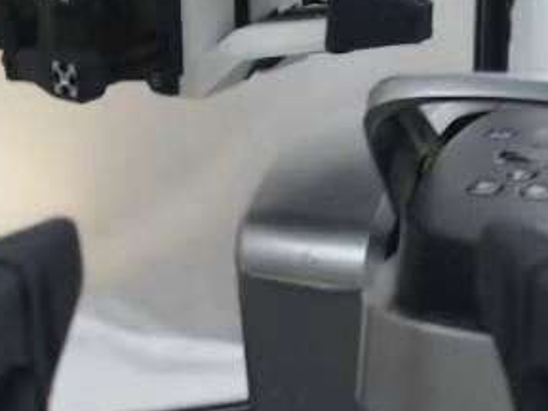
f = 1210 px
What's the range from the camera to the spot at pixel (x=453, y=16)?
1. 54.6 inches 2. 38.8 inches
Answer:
2
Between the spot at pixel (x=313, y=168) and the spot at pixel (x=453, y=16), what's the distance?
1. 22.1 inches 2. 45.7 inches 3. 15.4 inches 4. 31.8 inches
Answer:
1
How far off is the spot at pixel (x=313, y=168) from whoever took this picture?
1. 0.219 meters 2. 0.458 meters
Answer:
2
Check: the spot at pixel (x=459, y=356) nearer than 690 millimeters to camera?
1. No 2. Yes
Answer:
2
